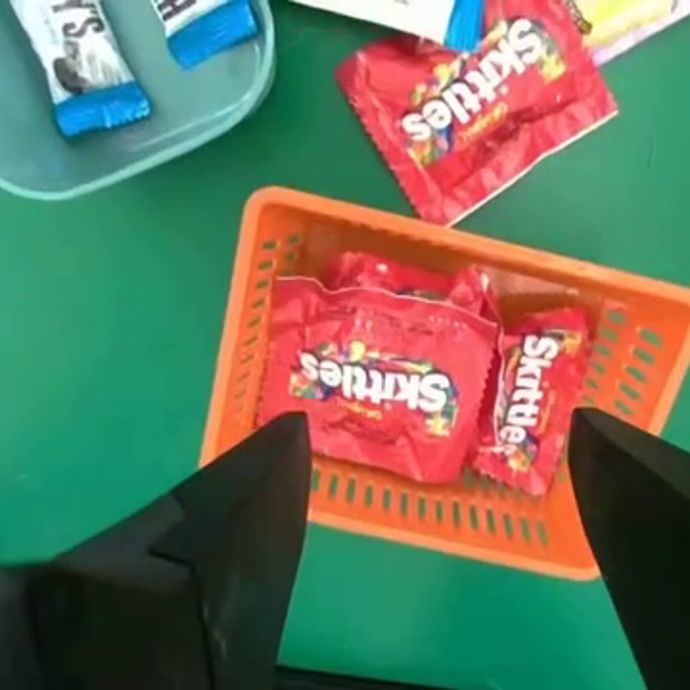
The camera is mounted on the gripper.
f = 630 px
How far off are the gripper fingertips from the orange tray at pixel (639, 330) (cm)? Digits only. 15
